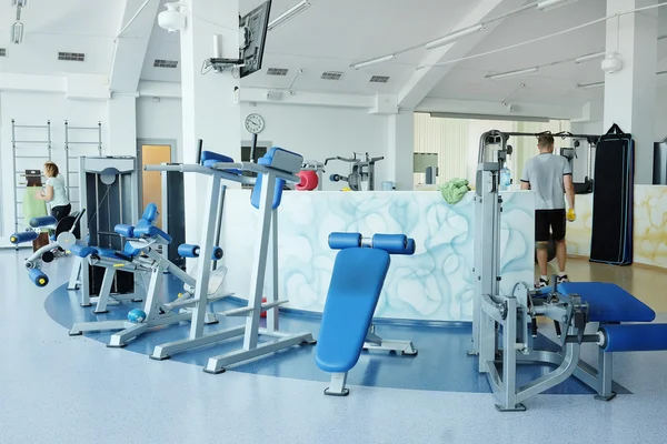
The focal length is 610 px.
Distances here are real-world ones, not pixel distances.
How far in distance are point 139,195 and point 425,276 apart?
140 inches

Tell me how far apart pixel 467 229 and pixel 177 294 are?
3.04 metres

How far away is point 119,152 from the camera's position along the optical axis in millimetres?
11047

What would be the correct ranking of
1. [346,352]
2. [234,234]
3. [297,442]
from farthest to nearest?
[234,234] → [346,352] → [297,442]

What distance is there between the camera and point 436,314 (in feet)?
15.6

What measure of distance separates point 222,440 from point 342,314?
0.98 metres

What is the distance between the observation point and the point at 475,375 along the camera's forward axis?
3.56 metres

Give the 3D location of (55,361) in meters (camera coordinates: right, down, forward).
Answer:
(-1.76, 0.88, 3.85)

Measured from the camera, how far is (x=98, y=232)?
5.93 m

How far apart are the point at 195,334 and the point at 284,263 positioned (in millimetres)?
1309

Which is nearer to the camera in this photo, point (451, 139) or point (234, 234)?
point (234, 234)

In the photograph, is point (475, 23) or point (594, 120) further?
point (594, 120)

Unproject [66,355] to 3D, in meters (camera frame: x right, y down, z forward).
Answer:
(-1.75, 0.88, 3.98)

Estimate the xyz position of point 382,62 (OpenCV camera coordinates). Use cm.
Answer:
(98, -317, 1211)

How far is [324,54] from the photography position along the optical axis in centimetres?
1164

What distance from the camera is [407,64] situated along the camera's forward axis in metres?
12.4

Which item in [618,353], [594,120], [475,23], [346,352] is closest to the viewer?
[346,352]

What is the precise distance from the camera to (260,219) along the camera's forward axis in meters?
3.79

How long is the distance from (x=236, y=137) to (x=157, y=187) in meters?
5.79

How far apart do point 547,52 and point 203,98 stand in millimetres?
8698

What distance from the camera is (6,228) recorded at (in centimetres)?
1072

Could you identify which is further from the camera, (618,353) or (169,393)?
(618,353)

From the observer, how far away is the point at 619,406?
3.05 m
